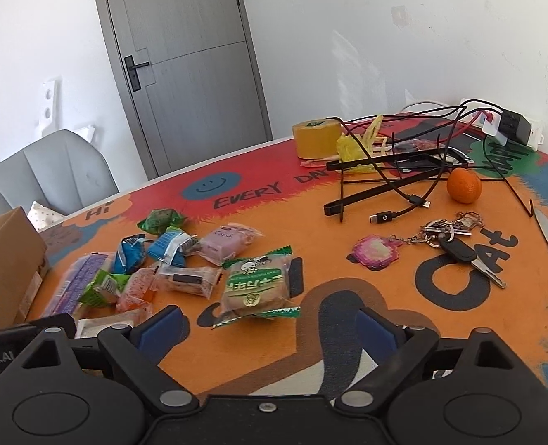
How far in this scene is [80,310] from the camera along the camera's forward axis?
0.237 meters

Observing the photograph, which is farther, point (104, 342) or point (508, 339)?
point (508, 339)

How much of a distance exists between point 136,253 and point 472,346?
0.303 meters

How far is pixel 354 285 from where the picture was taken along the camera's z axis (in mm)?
237

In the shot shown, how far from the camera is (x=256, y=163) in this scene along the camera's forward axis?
0.512 meters

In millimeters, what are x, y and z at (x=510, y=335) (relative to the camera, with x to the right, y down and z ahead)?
(168, 77, 159)

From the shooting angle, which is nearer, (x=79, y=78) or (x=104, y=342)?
(x=104, y=342)

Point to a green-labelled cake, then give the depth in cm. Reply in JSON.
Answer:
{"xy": [257, 288], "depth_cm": 22.5}

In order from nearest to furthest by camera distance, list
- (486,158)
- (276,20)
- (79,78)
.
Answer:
(486,158)
(276,20)
(79,78)

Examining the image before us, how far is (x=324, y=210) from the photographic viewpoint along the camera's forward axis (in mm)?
325

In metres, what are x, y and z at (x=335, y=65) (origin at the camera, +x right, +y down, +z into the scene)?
(0.224, -0.569, 0.998)

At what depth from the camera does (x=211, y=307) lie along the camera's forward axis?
24.5cm

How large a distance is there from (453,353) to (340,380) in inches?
4.38

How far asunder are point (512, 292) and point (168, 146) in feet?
6.346

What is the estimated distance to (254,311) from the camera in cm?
21.0

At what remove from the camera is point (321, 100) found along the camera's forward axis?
1215 millimetres

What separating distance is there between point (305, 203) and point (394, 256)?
14.1 cm

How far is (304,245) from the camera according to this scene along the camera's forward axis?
0.294m
